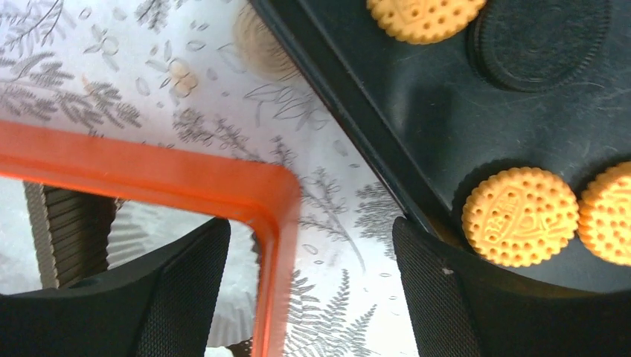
Prompt: How far would my fingertips travel in a straight line to get to the ribbed brown divider at column 64, row 222?
Response: Approx. 4.6 inches.

Prompt: How far would my fingertips travel in a straight line to get to the black tray at column 417, row 97?
Response: Approx. 2.9 inches.

